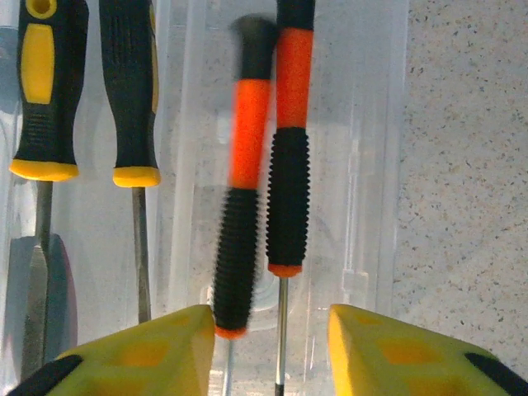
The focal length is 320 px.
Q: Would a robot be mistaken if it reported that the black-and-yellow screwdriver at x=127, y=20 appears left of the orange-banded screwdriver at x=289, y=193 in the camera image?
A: No.
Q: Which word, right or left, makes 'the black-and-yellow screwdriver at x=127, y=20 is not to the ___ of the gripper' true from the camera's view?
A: Right.
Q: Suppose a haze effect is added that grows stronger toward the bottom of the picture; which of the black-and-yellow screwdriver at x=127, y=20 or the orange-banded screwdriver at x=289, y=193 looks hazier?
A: The orange-banded screwdriver.
